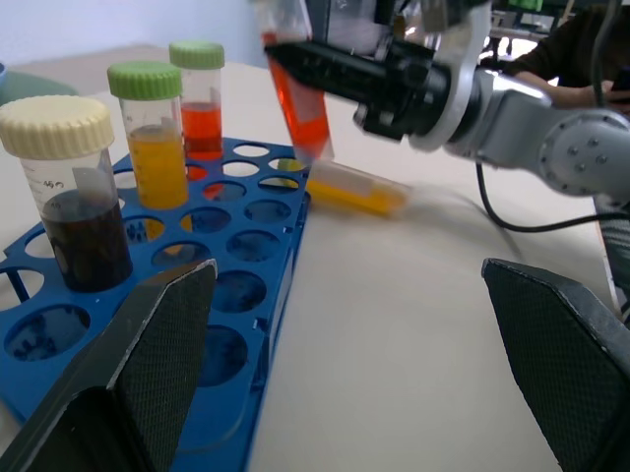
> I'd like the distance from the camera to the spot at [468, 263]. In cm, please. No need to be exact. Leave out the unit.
29
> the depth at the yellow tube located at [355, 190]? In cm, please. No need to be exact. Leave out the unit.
32
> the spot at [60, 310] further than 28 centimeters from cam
No.
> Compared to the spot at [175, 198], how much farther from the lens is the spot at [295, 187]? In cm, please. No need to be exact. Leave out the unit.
4
